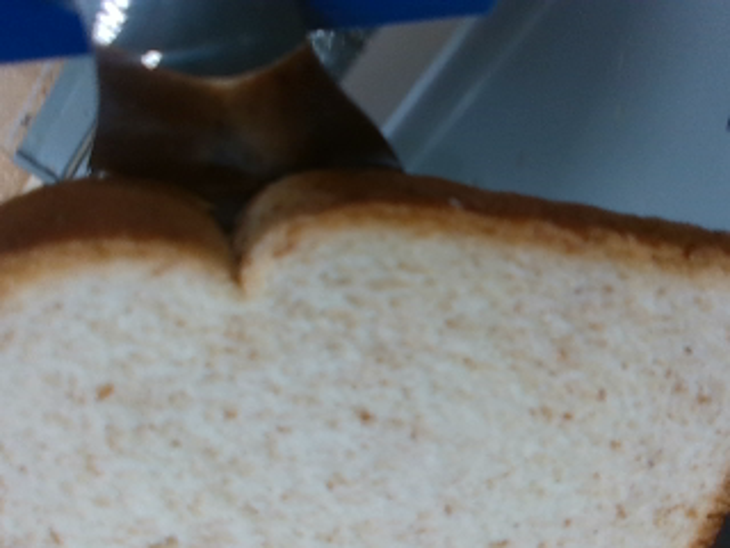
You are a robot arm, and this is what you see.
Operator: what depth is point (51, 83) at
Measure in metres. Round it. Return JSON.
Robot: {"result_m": 0.32}
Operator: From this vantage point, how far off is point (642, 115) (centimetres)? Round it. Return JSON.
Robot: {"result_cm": 16}
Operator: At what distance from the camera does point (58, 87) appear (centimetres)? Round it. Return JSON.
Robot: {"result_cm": 32}
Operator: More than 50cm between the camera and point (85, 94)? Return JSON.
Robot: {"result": false}
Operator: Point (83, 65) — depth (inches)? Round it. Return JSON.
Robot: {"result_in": 12}
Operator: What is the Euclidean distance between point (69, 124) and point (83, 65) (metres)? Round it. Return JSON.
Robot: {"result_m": 0.03}
